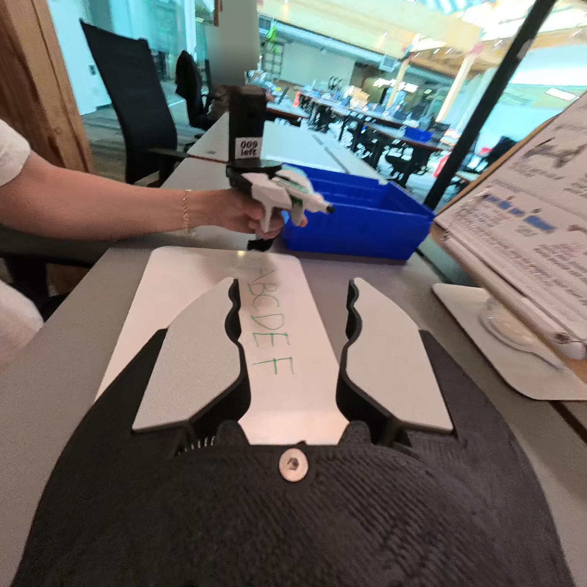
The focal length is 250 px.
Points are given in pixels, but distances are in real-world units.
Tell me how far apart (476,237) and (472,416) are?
1.244 ft

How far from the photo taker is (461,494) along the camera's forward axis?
47 millimetres

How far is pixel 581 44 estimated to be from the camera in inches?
164.47

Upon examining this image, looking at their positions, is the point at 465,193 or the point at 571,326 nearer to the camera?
the point at 571,326

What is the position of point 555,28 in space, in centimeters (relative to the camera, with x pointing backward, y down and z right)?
(-425.8, -458.5, 453.2)

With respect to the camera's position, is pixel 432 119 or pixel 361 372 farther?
pixel 432 119

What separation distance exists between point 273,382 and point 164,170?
4.163 ft

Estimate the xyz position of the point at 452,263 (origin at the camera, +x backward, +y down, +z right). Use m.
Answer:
(-0.564, -0.068, 0.365)

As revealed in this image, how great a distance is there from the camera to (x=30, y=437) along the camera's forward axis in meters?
0.180

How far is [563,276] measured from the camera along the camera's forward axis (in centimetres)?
26.5

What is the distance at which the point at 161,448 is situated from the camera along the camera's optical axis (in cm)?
5.6

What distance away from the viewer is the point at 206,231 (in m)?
0.446

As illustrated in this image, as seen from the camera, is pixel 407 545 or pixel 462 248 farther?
pixel 462 248

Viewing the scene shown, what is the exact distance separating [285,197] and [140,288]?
21.3 cm

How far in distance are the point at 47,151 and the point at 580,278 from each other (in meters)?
1.119

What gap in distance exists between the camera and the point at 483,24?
464.9cm

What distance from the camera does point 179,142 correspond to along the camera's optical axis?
3288 millimetres
